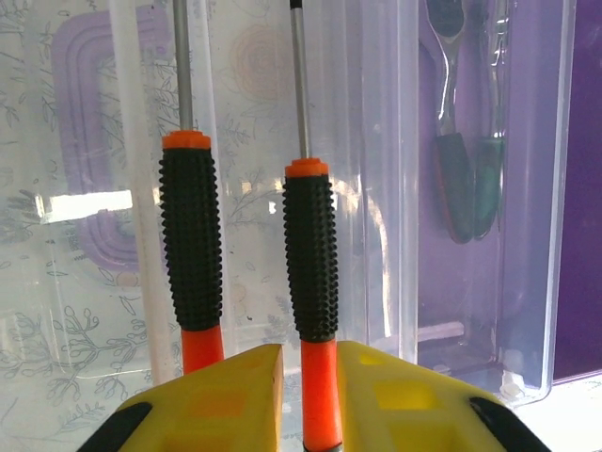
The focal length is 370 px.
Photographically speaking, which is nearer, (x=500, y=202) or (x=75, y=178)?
(x=75, y=178)

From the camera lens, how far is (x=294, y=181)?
0.295ft

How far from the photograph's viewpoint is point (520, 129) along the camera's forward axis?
0.24 meters

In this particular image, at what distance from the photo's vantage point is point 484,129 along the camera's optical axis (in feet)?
0.75

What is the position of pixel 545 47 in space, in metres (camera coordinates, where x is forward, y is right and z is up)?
(0.233, 0.155, 0.115)

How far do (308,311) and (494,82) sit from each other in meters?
0.21

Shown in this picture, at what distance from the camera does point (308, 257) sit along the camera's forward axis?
9.0 centimetres

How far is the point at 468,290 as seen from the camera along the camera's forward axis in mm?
254

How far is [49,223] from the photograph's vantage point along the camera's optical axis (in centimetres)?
18.2

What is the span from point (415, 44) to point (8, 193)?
0.23m

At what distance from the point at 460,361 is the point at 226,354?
0.16m

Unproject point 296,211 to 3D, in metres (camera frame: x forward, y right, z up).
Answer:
(0.090, -0.002, 0.004)

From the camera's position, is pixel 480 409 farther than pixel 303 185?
No

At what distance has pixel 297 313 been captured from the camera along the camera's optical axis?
9.3 cm

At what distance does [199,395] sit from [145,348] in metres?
0.15

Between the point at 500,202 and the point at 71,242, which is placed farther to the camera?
the point at 500,202

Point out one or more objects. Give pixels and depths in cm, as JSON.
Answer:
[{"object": "orange-and-black screwdriver", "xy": [309, 264], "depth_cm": 9.0}]

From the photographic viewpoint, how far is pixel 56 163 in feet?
0.59
